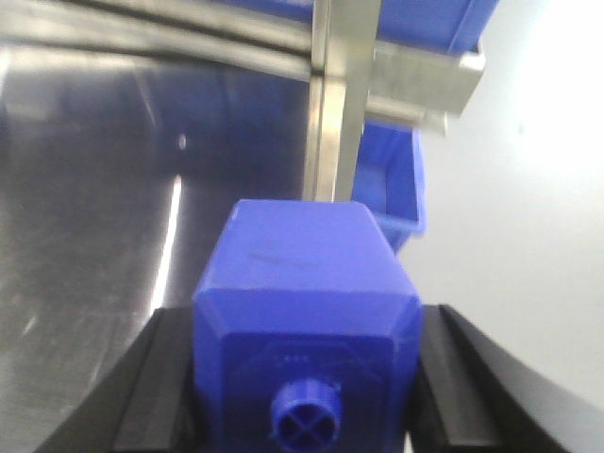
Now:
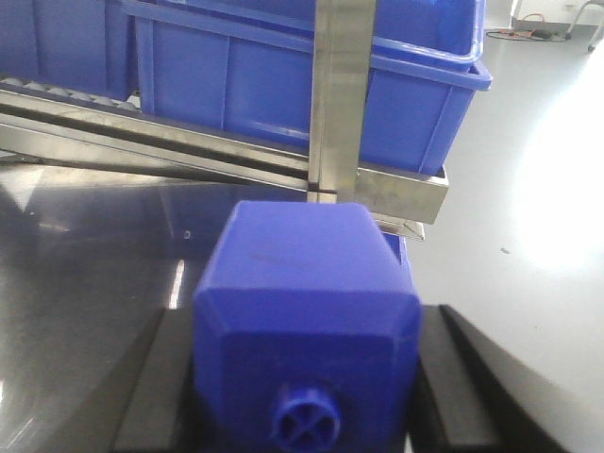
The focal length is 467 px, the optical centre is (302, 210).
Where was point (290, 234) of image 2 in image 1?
moved
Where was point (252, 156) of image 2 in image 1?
[240, 30]
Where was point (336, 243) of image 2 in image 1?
moved
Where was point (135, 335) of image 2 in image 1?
[102, 272]
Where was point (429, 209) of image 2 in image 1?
[458, 98]
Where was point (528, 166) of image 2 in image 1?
[557, 30]
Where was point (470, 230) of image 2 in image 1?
[486, 106]
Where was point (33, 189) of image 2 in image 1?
out of view
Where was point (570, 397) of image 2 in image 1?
on the gripper
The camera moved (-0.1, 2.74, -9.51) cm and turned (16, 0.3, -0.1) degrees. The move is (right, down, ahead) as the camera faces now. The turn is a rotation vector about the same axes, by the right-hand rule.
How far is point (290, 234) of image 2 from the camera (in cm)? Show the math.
In image 1: it moved, so can't triangulate
Estimated depth ≈ 10.2 cm
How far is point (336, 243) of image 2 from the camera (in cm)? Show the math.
In image 1: it moved, so can't triangulate
Estimated depth ≈ 9.7 cm
